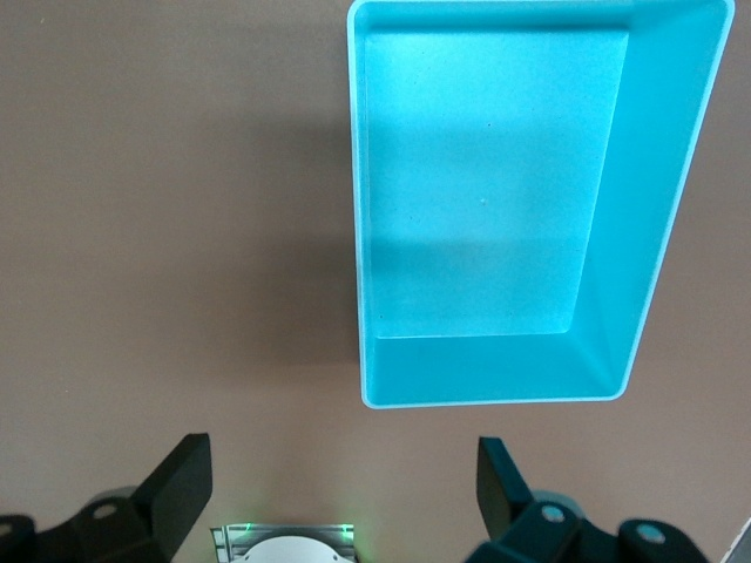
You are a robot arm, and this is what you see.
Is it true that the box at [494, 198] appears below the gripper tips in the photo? no
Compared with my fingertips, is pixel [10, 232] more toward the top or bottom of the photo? top
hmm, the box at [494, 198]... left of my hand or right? right
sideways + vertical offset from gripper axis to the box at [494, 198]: 124 millimeters right, then 108 millimeters up
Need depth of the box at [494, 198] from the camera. around 432 millimeters
